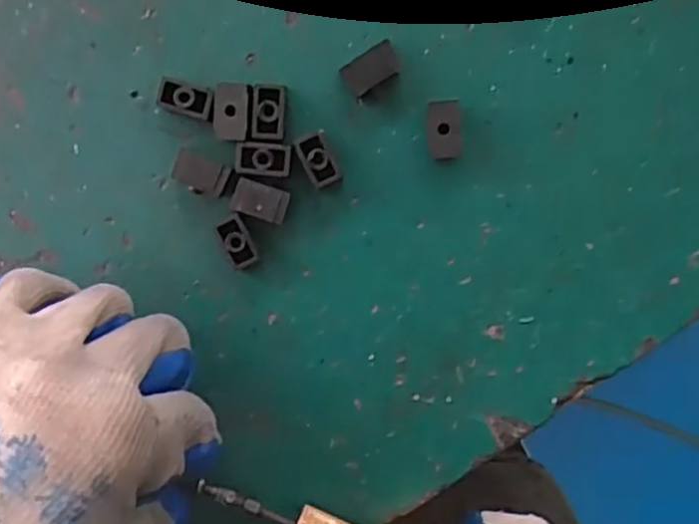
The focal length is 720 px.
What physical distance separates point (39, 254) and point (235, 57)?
0.326ft

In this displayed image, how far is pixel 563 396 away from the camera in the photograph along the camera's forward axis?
26.7cm

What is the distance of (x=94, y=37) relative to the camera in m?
0.240

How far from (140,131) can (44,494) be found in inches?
5.01

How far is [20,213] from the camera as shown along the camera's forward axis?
0.817 ft

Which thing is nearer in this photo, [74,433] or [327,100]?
[74,433]

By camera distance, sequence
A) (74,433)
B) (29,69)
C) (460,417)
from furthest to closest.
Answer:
1. (460,417)
2. (29,69)
3. (74,433)

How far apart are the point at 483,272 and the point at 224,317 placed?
95 millimetres

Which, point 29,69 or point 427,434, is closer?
point 29,69

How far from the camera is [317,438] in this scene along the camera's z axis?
0.266 metres

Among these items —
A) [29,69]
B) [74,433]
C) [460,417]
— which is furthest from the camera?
[460,417]

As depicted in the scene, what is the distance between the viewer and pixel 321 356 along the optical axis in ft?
0.859

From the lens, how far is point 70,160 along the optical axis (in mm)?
247

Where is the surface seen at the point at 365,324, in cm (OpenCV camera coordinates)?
(0.6, 2.3, 26.0)

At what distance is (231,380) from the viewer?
0.262m

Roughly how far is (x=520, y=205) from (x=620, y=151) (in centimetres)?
3.9

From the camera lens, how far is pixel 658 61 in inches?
9.80

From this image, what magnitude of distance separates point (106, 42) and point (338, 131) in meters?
0.085

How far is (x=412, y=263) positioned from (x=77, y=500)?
0.448 feet

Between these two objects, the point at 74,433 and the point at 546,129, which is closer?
the point at 74,433

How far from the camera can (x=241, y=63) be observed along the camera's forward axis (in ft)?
0.799

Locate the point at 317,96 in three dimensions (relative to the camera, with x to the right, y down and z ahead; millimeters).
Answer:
(-11, -57, 247)

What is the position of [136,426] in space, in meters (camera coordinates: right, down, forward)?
(-0.054, 0.042, 0.179)
